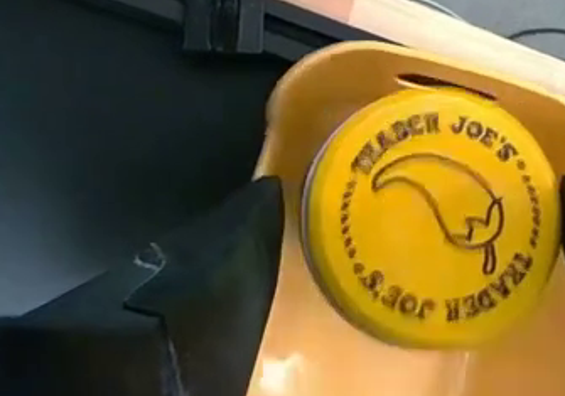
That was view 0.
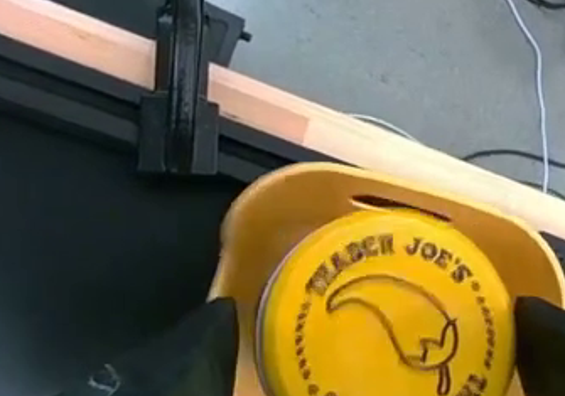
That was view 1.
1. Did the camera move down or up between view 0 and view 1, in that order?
up
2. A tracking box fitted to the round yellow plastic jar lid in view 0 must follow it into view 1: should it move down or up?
down
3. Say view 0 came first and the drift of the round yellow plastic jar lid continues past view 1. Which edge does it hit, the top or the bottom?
the bottom
